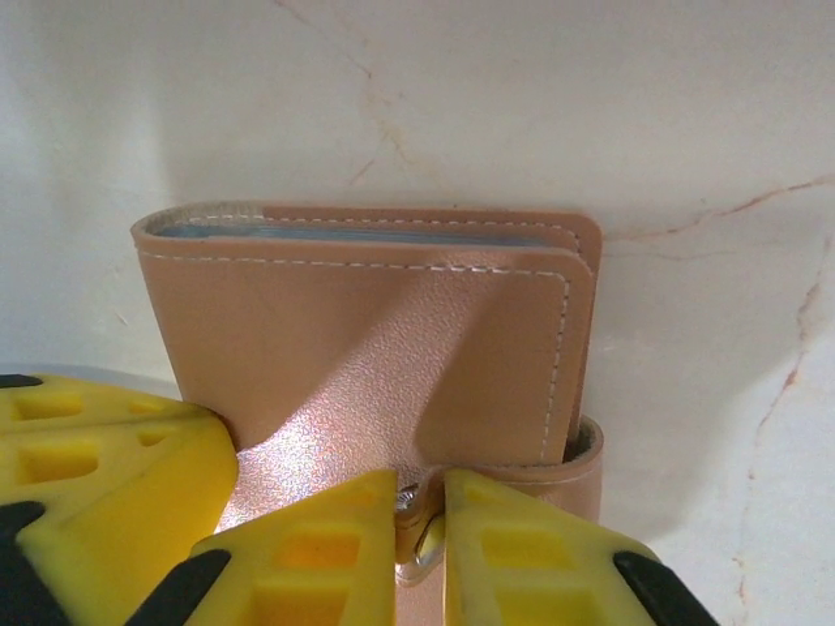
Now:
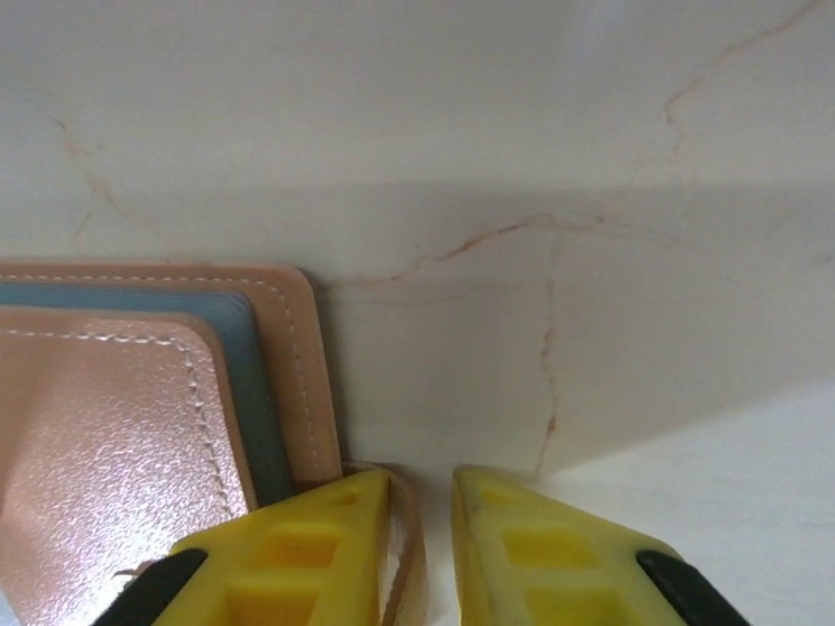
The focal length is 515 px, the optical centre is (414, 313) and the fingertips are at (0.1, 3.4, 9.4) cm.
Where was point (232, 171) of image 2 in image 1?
[534, 122]
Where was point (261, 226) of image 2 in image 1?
[549, 177]
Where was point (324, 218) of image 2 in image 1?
[616, 171]
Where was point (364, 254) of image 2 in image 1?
[646, 208]
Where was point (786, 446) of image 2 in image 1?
out of view
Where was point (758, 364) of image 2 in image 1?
out of view
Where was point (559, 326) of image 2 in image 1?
[825, 283]
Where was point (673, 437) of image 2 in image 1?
out of view
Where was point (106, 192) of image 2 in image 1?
[396, 140]
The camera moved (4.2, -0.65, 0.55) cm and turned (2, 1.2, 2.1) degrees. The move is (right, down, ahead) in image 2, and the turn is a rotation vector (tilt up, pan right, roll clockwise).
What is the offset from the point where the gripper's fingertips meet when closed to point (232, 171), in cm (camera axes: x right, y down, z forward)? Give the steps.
Same point in image 1: (534, 122)
Lens distortion: small
With the camera's turn undone = (534, 122) rotated by (-2, -1.2, -2.1) degrees = (515, 139)
Disparity in x = 515 - 232 = 283 px
Pixels from centre = 515 - 414 = 101 px
Depth = (focal length * move right - pixels from centre * move ahead) / disparity = (515 * 4.2 - 101 * 0.55) / 283 = (2163 - 55.55) / 283 = 2107.45 / 283 = 7.4 cm
Right of the camera = (x - centre x) * depth / focal length = (232 - 414) * 7.4 / 515 = -2.6 cm
Down from the camera = (y - centre y) * depth / focal length = (171 - 313) * 7.4 / 515 = -2.0 cm
From the fingertips = (right, down, depth) - fingertips = (-2.6, -2.0, 7.4) - (0.1, 3.4, 9.4) = (-2.7, -5.4, -2.0) cm
Between the fingers? no
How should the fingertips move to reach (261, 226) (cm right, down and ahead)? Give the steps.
Same point in image 1: (549, 177)
Lens distortion: small
With the camera's turn undone = (549, 177) rotated by (-2, -1.2, -2.1) degrees = (532, 192)
Disparity in x = 532 - 261 = 271 px
Pixels from centre = 532 - 414 = 118 px
Depth = (focal length * move right - pixels from centre * move ahead) / disparity = (515 * 4.2 - 118 * 0.55) / 271 = (2163 - 64.9) / 271 = 2098.1 / 271 = 7.7 cm
Right of the camera = (x - centre x) * depth / focal length = (261 - 414) * 7.7 / 515 = -2.3 cm
Down from the camera = (y - centre y) * depth / focal length = (226 - 313) * 7.7 / 515 = -1.3 cm
From the fingertips = (right, down, depth) - fingertips = (-2.3, -1.3, 7.7) - (0.1, 3.4, 9.4) = (-2.4, -4.7, -1.7) cm
Between the fingers? no
